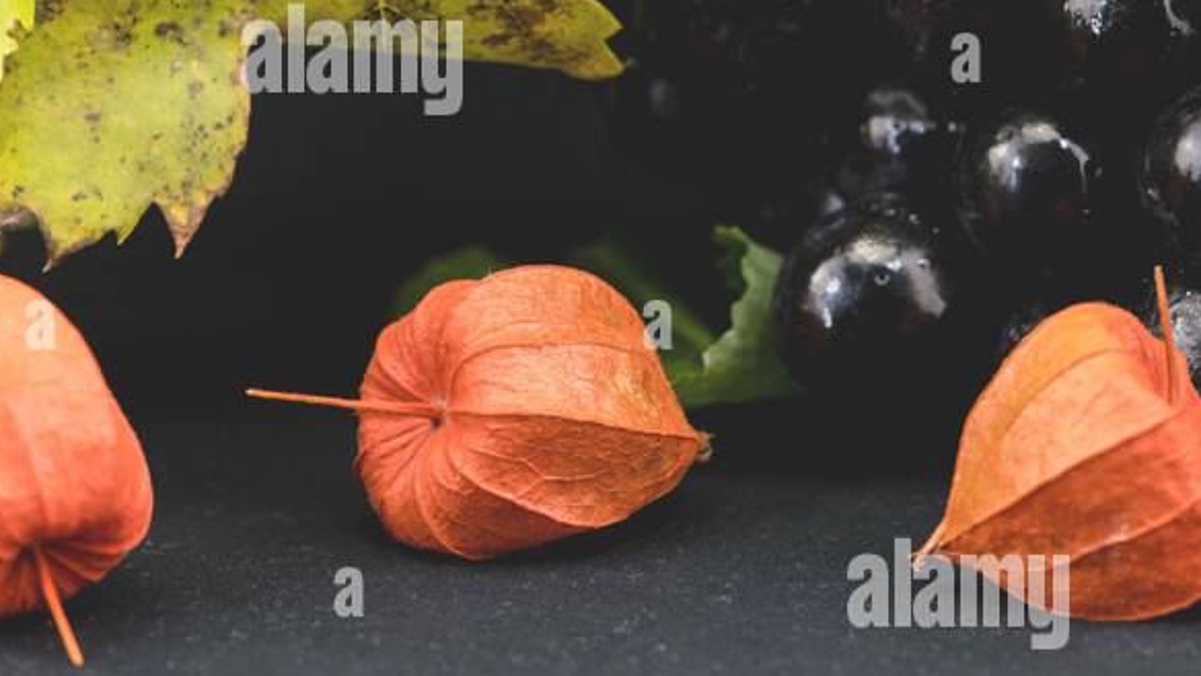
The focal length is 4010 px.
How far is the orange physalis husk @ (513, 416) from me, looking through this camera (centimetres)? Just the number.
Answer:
48.0
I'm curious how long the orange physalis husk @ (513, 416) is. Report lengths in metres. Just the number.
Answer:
0.050
